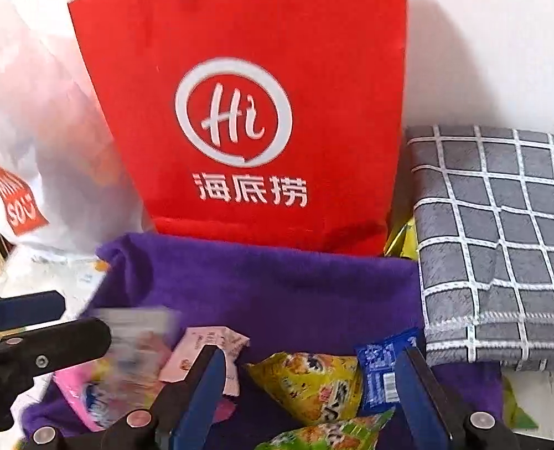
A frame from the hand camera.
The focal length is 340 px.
The distance from the camera to the small blue packet at (x=379, y=376) is 21 cm.
The additional distance from the camera to the folded grey checked cloth at (x=547, y=243), beyond the point at (x=507, y=337), is 4 cm.
A string stretched from the folded grey checked cloth at (x=547, y=243) to the small blue packet at (x=379, y=376) would measure 19 cm.
The depth of the red paper bag at (x=249, y=55) is 19 cm.
